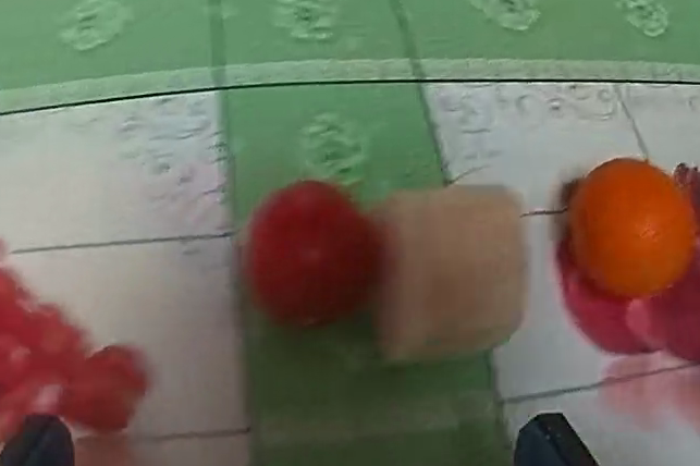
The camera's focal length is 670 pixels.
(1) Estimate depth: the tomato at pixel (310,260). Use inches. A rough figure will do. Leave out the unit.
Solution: 5
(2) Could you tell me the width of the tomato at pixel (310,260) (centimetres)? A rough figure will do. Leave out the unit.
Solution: 3
